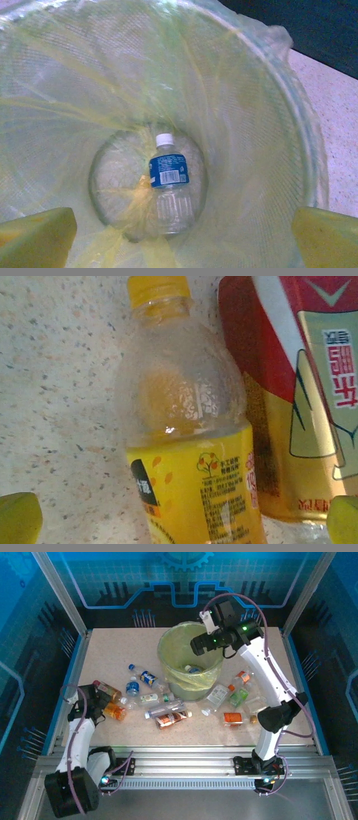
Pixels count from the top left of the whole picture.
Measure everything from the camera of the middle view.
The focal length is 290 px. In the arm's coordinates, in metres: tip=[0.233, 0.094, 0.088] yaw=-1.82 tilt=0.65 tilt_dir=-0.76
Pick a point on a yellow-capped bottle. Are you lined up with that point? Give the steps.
Yellow-capped bottle: pixel (190, 470)
Going straight down, the gripper lands at: (160, 490)
Offset right in the picture ≈ 0.011 m
Offset up in the picture ≈ 0.009 m
Picture right, in the arm's axes = (cos(yaw), sin(yaw)) = (cos(-1.82), sin(-1.82)) = (-0.247, -0.969)
Picture up, in the arm's axes = (-sin(yaw), cos(yaw)) = (0.969, -0.247)
Move = offset right · picture right + offset up · picture up = 0.011 · (-0.247, -0.969) + 0.009 · (0.969, -0.247) = (0.006, -0.013) m
New position = tip + move = (0.233, 0.094) + (0.006, -0.013) = (0.239, 0.081) m
Distance to move = √(0.006² + (-0.013)²) = 0.014 m
Lined up (within 0.02 m)? 0.014 < 0.02, so yes
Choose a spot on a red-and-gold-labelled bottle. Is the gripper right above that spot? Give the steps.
Red-and-gold-labelled bottle: pixel (307, 388)
Going straight down, the gripper lands at: (160, 490)
Offset right in the picture ≈ 0.067 m
Offset up in the picture ≈ 0.044 m
Picture right, in the arm's axes = (cos(yaw), sin(yaw)) = (cos(-1.82), sin(-1.82)) = (-0.247, -0.969)
Picture up, in the arm's axes = (-sin(yaw), cos(yaw)) = (0.969, -0.247)
Move = offset right · picture right + offset up · picture up = 0.067 · (-0.247, -0.969) + 0.044 · (0.969, -0.247) = (0.026, -0.076) m
New position = tip + move = (0.233, 0.094) + (0.026, -0.076) = (0.259, 0.018) m
Distance to move = √(0.026² + (-0.076)²) = 0.080 m
Lined up (within 0.02 m)? 0.080 ≥ 0.02, so no
